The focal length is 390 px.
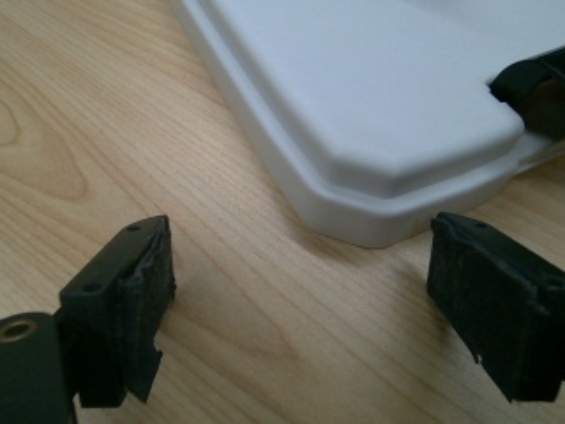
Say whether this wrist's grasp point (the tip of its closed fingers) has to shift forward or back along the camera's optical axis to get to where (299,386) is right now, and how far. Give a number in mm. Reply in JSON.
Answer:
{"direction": "back", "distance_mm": 19}

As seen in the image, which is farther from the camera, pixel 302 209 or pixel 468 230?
pixel 302 209

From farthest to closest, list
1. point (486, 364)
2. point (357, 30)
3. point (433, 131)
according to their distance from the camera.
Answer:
point (357, 30) > point (433, 131) > point (486, 364)

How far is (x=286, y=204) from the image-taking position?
119 millimetres

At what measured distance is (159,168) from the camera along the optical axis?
0.407 ft

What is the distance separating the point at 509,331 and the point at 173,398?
0.07 metres

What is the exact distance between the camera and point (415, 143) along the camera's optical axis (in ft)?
0.31

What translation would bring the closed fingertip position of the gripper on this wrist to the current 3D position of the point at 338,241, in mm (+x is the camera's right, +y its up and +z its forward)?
(11, -2, 1)

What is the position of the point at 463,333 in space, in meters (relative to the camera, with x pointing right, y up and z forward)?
(0.037, -0.025, 0.079)

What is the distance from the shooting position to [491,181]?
0.343 ft

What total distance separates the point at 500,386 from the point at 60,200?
0.12 metres

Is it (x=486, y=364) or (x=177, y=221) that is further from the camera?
(x=177, y=221)

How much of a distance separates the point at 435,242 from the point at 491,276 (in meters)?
0.03

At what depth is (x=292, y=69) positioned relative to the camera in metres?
0.11

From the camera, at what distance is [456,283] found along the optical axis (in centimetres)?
8.1

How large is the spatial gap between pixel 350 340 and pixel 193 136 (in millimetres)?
82

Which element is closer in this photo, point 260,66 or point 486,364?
point 486,364

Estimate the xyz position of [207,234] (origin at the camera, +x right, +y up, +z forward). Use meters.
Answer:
(-0.022, -0.007, 0.113)

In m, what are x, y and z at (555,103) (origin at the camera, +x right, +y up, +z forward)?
(0.079, 0.032, 0.113)

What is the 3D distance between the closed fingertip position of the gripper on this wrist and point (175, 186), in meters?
0.04

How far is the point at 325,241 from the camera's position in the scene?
113 mm

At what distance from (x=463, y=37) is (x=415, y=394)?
10.2 cm

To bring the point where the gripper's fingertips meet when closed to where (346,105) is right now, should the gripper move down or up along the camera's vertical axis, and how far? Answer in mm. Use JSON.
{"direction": "up", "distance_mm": 34}

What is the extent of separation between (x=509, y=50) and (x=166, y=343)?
4.99 inches

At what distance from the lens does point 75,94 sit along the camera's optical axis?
139mm

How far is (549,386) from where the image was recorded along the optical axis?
64 millimetres

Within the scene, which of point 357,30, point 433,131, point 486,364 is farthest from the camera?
point 357,30
